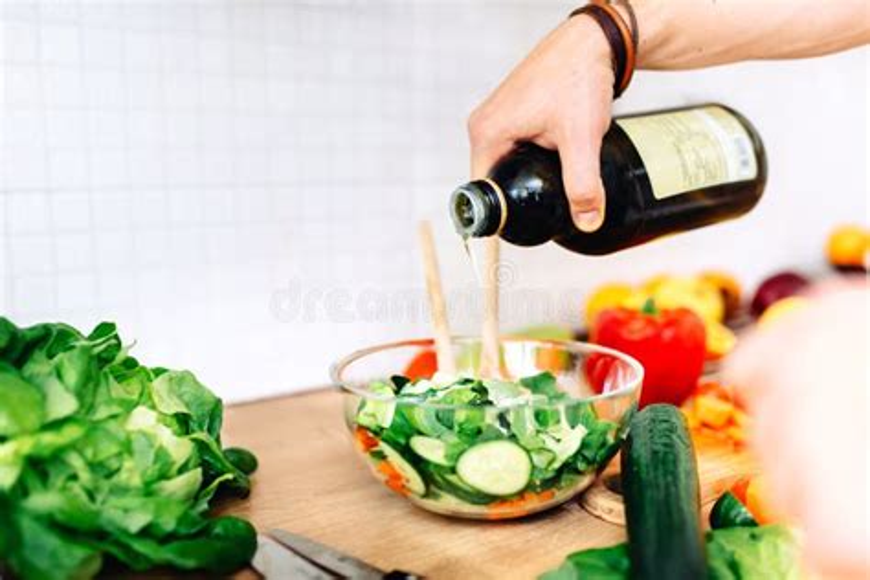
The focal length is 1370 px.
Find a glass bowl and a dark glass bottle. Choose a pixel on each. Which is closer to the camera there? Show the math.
Glass bowl: at (490, 434), depth ≈ 95.2 cm
Dark glass bottle: at (634, 182), depth ≈ 107.9 cm
Compare the depths: 95.2 < 107.9
Answer: glass bowl
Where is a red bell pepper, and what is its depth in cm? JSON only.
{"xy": [658, 347], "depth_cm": 125.7}
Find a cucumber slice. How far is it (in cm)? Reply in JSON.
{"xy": [496, 467], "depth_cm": 94.9}
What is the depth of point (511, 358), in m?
1.151
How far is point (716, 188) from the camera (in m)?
1.135
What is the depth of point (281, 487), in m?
1.078
